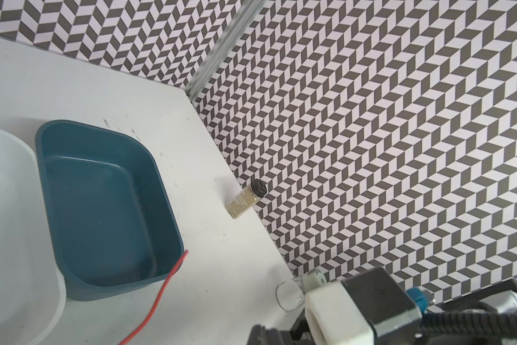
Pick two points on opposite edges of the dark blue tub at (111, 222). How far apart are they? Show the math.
Real size ~ 25.7 cm
Opposite edges: (86, 125), (129, 290)
Apparent size = sqrt((129 - 86)**2 + (290 - 125)**2) = 171 px
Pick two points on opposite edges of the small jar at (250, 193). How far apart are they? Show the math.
Real size ~ 11.8 cm
Opposite edges: (229, 214), (263, 182)
Apparent size = sqrt((263 - 229)**2 + (214 - 182)**2) = 47 px
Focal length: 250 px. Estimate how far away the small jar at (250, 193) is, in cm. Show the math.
Distance from the camera = focal length * real size / apparent size = 250 * 11.8 / 47 = 62.8 cm
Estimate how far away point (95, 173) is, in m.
0.444
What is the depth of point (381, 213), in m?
0.623
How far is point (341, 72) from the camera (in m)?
0.624
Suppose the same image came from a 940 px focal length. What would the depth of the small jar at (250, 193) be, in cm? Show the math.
Distance from the camera = focal length * real size / apparent size = 940 * 11.8 / 47 = 236.0 cm
